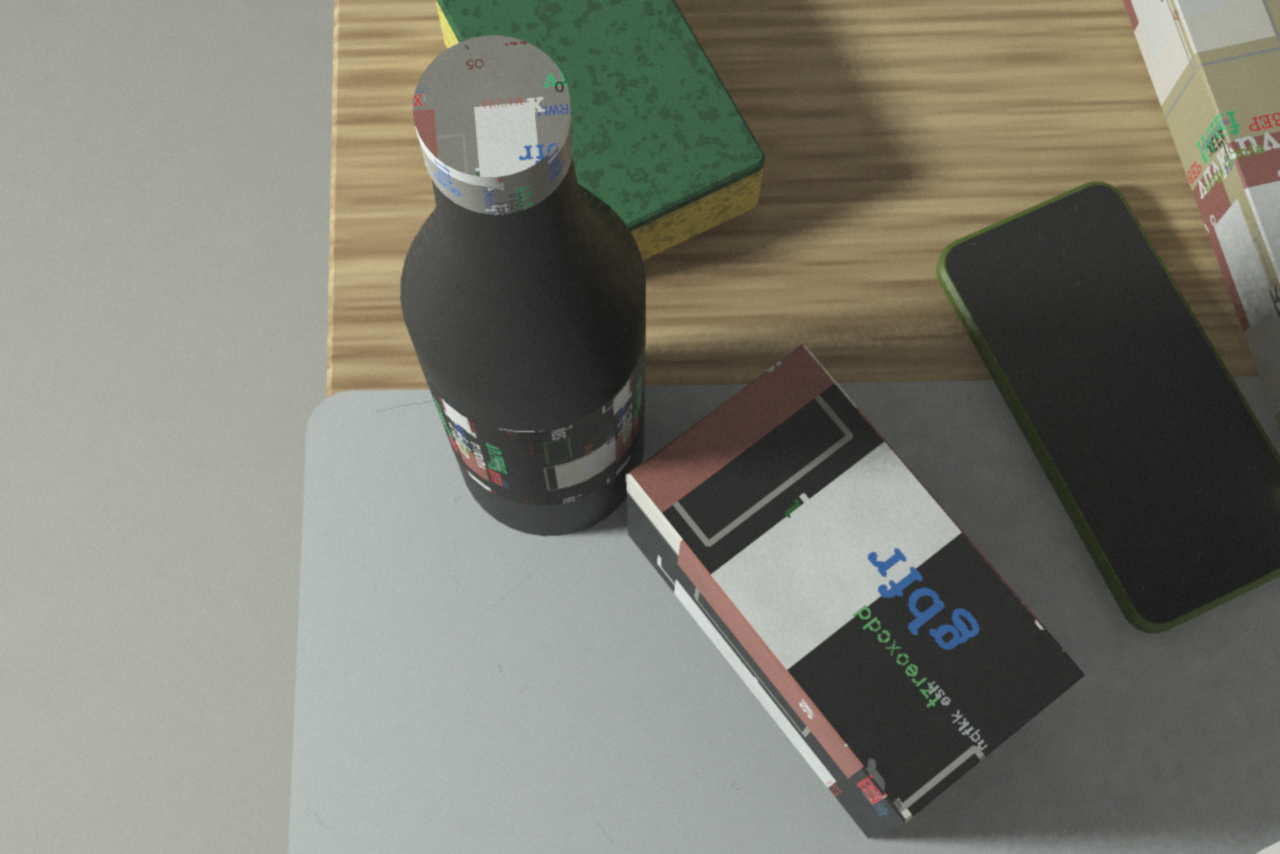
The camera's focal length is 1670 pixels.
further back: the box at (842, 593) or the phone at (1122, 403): The phone
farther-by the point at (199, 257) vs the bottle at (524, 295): 113.0 cm
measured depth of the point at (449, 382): 40.1 cm
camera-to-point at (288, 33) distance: 156.4 cm
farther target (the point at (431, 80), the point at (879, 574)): The point at (879, 574)
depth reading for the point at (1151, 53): 57.3 cm
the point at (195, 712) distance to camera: 138.0 cm
